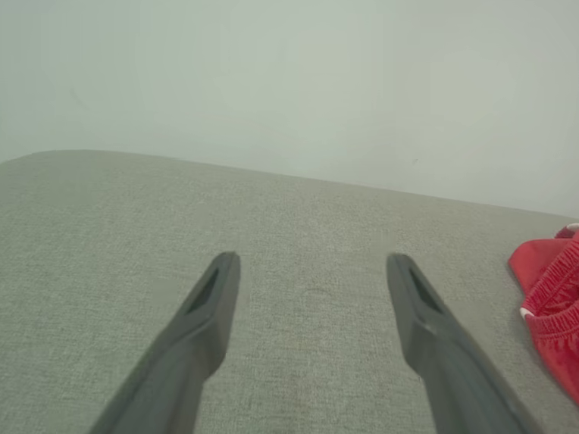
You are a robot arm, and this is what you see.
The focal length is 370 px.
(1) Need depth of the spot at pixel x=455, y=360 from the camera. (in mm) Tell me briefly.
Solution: Looks like 69 millimeters.
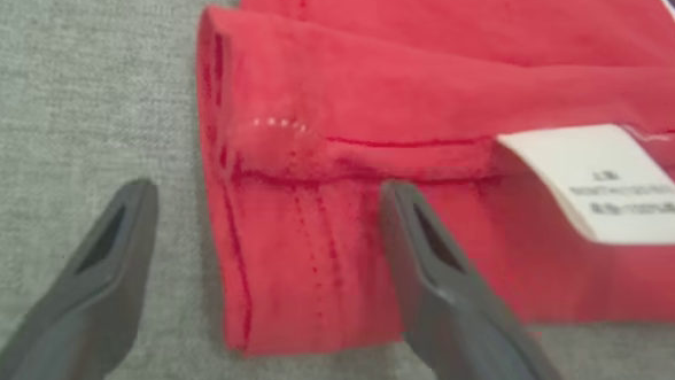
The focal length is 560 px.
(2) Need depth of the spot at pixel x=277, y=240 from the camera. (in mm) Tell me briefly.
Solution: Looks like 104 millimeters.
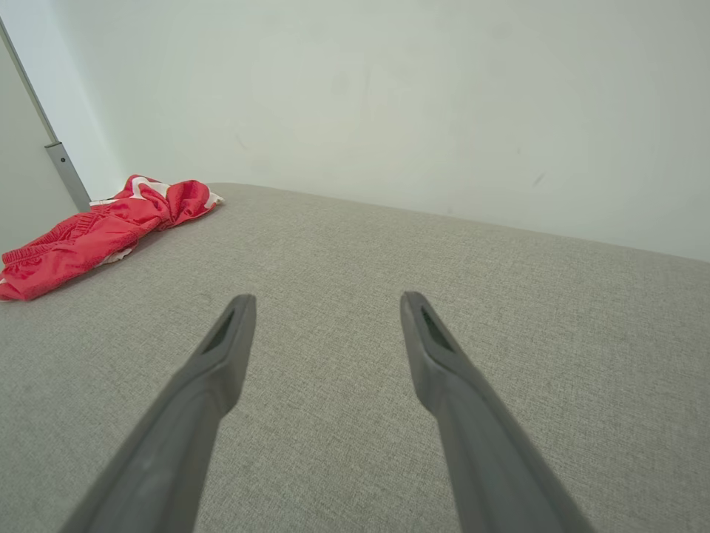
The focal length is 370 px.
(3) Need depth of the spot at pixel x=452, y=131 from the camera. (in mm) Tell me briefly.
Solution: Looks like 559 millimeters.
